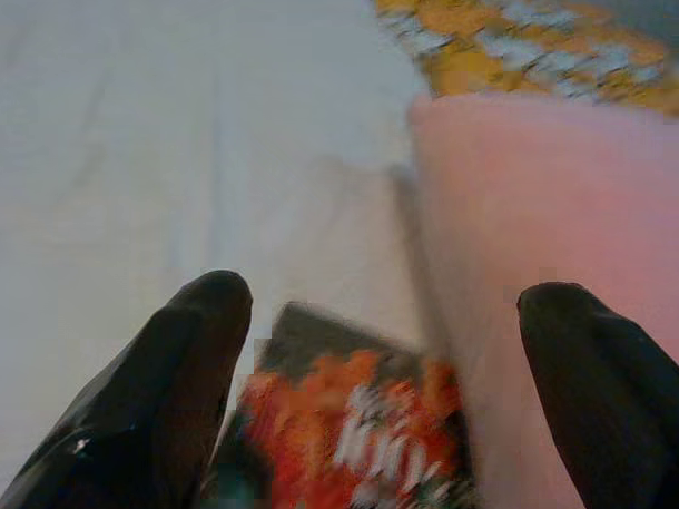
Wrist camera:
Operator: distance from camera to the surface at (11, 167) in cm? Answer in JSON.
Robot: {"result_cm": 31.6}
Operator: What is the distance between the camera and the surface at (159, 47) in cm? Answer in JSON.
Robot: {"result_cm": 47.9}
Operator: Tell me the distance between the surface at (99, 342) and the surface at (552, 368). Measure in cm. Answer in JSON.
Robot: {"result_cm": 23.4}
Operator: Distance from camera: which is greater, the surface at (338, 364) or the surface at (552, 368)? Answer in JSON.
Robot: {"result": "surface at (338, 364)"}
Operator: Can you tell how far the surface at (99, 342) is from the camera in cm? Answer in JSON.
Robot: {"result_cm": 24.5}
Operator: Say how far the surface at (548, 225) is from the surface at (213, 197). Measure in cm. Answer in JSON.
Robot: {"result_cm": 23.5}
